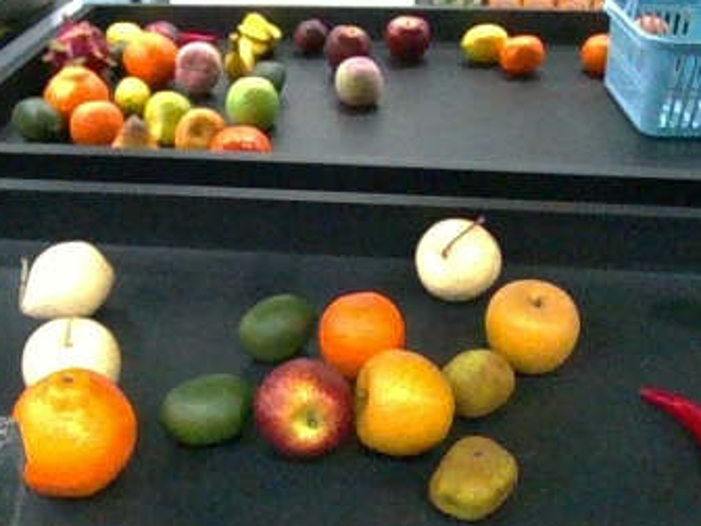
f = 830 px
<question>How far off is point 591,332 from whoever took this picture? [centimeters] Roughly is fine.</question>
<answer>85 cm</answer>
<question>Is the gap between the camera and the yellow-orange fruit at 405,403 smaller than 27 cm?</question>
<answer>no</answer>
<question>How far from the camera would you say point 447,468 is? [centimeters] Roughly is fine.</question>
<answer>64 cm</answer>
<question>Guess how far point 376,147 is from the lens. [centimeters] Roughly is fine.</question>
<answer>122 cm</answer>
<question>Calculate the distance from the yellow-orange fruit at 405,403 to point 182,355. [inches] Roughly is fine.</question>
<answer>10 in</answer>
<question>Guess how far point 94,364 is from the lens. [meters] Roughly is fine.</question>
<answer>0.71 m</answer>
